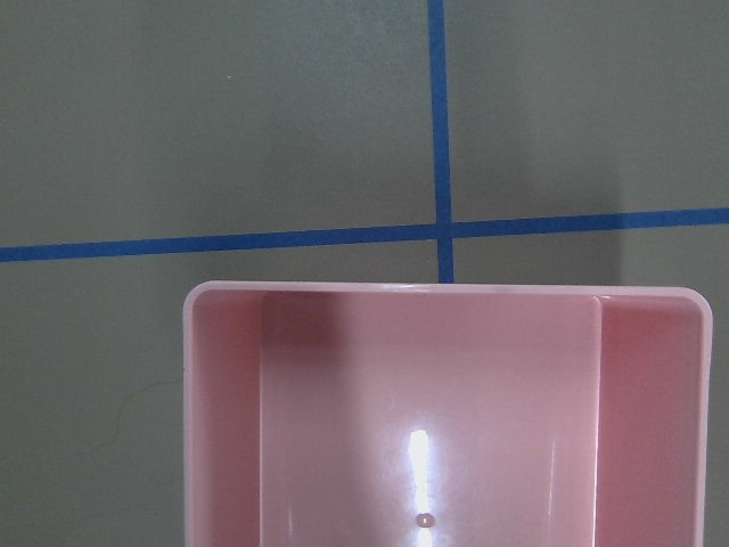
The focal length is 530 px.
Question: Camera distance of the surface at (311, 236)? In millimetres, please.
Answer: 352 mm

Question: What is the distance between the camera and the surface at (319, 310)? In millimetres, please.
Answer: 350 mm

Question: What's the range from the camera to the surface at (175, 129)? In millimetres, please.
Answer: 354 mm

